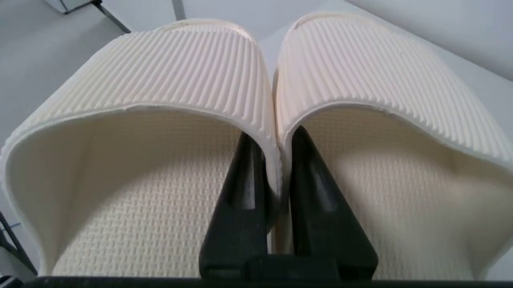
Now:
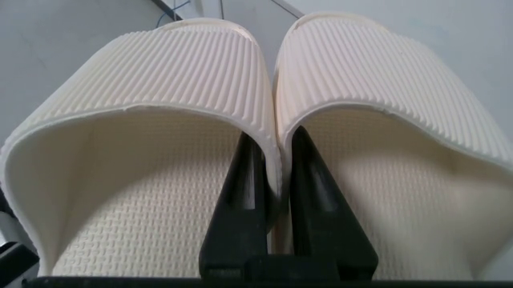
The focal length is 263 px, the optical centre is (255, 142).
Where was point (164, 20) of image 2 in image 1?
hidden
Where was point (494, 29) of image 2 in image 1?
out of view
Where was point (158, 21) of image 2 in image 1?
hidden
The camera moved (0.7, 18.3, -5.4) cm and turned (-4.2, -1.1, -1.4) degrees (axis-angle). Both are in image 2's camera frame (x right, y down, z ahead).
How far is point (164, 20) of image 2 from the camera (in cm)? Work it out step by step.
In image 1: hidden, so can't triangulate
Estimated depth ≈ 149.8 cm
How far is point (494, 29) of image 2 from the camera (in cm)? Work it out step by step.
In image 1: out of view, so can't triangulate
Estimated depth ≈ 33.8 cm
